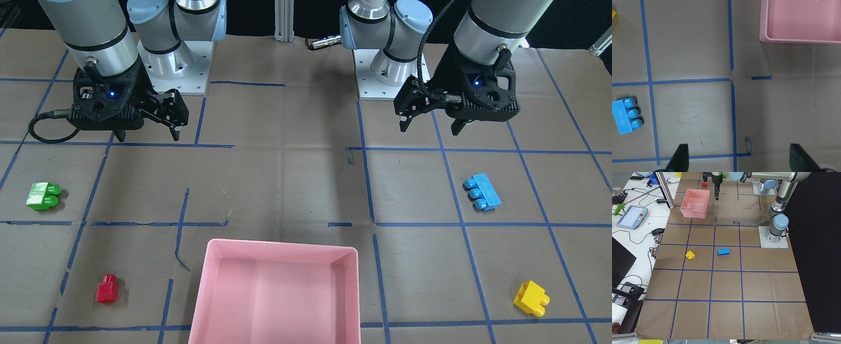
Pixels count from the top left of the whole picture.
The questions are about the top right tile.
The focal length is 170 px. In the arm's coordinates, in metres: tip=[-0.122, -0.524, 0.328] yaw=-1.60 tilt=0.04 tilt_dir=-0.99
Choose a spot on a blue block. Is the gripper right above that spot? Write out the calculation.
Blue block: at (627, 120)
Spot straight below the gripper: (728, 95)
Offset right in the picture ≈ -0.289 m
Offset up in the picture ≈ -0.057 m
Picture right, in the arm's axes = (cos(yaw), sin(yaw)) = (cos(-1.60), sin(-1.60)) = (-0.029, -1.000)
Picture up, in the arm's axes = (-sin(yaw), cos(yaw)) = (1.000, -0.029)
Move = offset right × picture right + offset up × picture up = -0.289 × (-0.029, -1.000) + (-0.057) × (1.000, -0.029) = (-0.049, 0.291) m
New position = tip + move = (-0.122, -0.524) + (-0.049, 0.291) = (-0.171, -0.233) m
Distance to move = √((-0.049)² + 0.291²) = 0.295 m
Lined up (within 0.02 m)? 0.295 ≥ 0.02, so no
